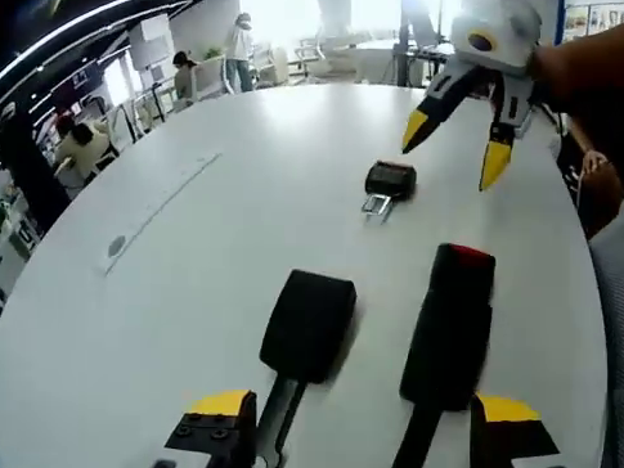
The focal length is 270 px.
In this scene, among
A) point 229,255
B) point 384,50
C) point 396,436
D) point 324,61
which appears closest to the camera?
point 396,436

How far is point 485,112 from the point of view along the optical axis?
48.0 cm

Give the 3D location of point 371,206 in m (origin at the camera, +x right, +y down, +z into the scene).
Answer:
(0.062, -0.030, 0.283)

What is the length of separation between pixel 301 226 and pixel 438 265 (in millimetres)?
139

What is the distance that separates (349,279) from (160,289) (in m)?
0.19

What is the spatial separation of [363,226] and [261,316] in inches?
5.05

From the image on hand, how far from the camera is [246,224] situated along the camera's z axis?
0.29 m

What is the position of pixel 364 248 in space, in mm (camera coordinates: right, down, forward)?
(48, 13, 242)

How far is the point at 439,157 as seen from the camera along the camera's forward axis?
34.2 centimetres

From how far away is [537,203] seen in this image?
25.4cm

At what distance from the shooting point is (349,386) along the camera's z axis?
160mm

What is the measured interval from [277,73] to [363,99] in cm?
390.7

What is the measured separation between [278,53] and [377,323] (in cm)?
454.0

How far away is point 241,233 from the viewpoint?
284 mm

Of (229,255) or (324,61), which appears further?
(324,61)

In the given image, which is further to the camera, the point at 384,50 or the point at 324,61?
the point at 324,61

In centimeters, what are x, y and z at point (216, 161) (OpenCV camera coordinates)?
(-16.1, -12.3, 42.6)

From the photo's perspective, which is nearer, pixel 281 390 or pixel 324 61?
pixel 281 390

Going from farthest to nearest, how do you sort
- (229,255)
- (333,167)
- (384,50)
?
(384,50)
(333,167)
(229,255)

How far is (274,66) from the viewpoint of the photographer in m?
3.64

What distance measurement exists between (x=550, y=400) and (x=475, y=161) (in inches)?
12.69

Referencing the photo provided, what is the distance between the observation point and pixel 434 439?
12.2 cm

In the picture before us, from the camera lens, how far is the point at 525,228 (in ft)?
0.75
